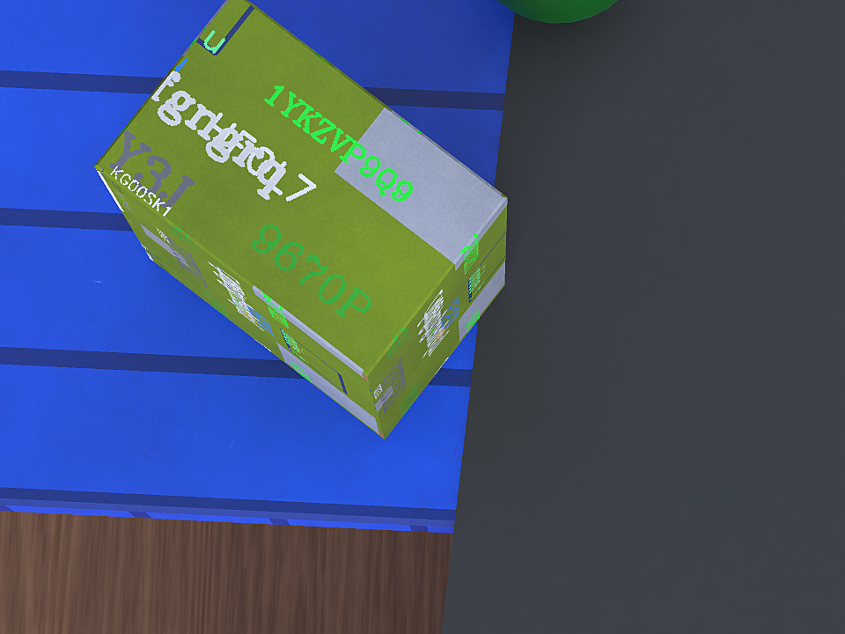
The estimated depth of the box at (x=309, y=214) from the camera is 100.5 centimetres.
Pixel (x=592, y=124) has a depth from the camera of 118.1 centimetres.
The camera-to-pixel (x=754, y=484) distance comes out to 116.4 centimetres.
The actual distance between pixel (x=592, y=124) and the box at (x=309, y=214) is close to 19.8 centimetres.
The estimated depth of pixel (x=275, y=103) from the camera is 100.9 centimetres.
